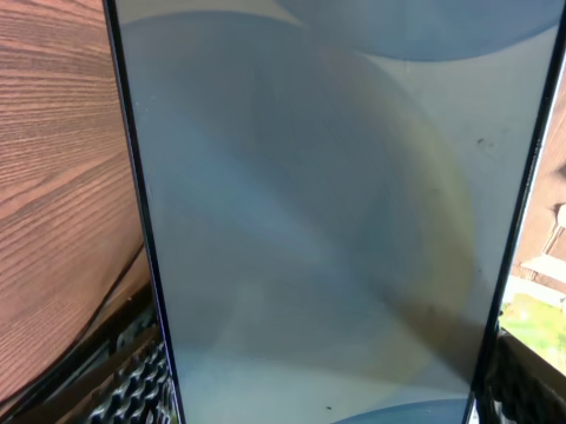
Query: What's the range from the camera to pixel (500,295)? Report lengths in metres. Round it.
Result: Approximately 0.08m.
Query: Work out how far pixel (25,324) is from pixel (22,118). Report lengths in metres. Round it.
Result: Approximately 0.17m.
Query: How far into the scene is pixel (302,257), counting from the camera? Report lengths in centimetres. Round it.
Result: Approximately 8cm.
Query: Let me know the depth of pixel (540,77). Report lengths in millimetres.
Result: Approximately 63mm.
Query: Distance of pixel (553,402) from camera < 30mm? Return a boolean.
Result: False
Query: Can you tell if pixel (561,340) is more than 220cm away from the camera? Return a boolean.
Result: False
